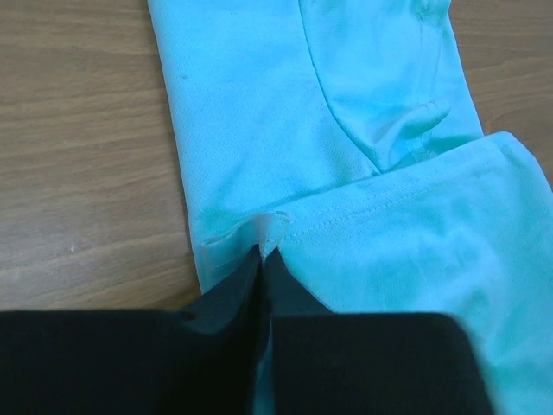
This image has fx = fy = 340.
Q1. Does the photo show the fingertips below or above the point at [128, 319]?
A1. Above

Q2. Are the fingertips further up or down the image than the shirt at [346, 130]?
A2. Down

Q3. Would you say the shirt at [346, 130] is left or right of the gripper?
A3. Right

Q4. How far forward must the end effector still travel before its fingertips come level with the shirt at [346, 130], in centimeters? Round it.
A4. 8 cm

